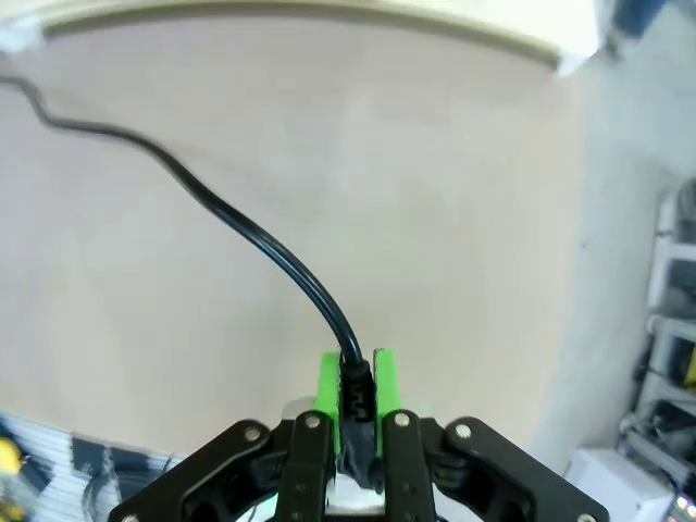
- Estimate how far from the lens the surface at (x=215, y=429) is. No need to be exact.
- 34 cm.
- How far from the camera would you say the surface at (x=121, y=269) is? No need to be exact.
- 31 cm from the camera.
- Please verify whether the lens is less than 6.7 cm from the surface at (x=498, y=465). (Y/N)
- N
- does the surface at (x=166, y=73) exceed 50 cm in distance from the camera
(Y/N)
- N
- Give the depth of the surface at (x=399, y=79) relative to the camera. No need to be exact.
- Depth: 31 cm.
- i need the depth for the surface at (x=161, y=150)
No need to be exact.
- Somewhere near 30 cm.
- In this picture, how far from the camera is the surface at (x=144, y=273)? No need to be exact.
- Roughly 31 cm.
